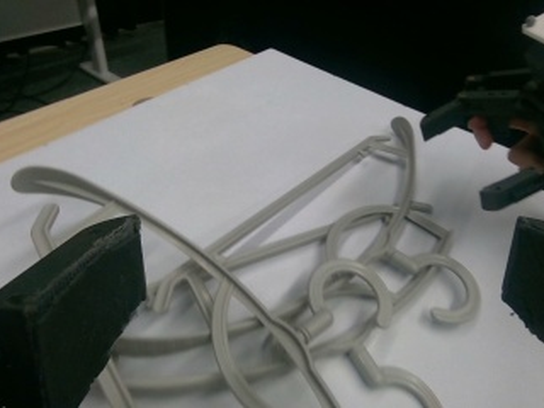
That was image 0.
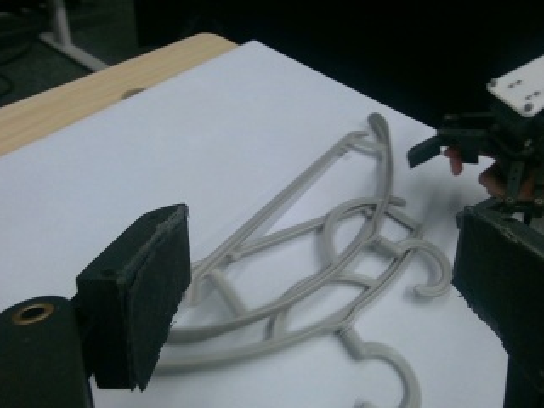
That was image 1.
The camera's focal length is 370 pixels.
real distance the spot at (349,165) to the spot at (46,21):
2148 mm
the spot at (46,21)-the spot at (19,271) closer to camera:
The spot at (19,271)
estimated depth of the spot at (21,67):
1671 mm
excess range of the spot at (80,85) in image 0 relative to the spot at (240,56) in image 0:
1167 mm
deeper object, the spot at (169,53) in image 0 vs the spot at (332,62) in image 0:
The spot at (169,53) in image 0
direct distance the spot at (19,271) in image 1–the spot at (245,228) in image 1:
191 mm
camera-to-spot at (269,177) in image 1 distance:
431 mm
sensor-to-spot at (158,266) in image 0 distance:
307 mm
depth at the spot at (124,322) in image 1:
68 mm
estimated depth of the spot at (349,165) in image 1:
472 mm
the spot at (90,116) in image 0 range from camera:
484 mm
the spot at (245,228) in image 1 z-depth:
372 mm
